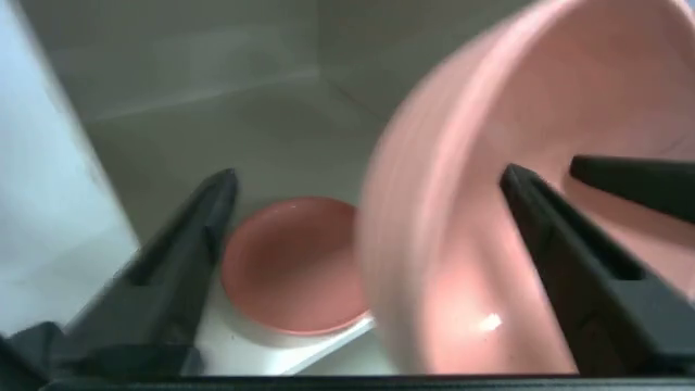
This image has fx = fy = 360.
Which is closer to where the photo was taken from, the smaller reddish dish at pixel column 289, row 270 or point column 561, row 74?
point column 561, row 74
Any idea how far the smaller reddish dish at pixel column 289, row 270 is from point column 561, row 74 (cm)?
27.4 cm
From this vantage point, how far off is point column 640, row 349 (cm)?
6.9 cm
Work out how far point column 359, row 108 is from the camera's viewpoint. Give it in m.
0.598 m
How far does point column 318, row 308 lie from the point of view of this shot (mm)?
320 mm
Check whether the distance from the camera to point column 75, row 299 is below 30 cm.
yes
